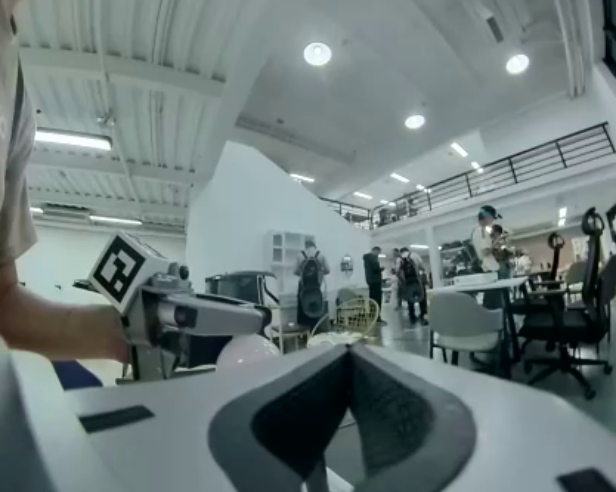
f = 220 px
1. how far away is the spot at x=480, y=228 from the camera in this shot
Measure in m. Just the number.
1.96
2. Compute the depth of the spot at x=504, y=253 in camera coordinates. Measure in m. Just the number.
1.74
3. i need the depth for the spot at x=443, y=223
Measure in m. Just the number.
5.01
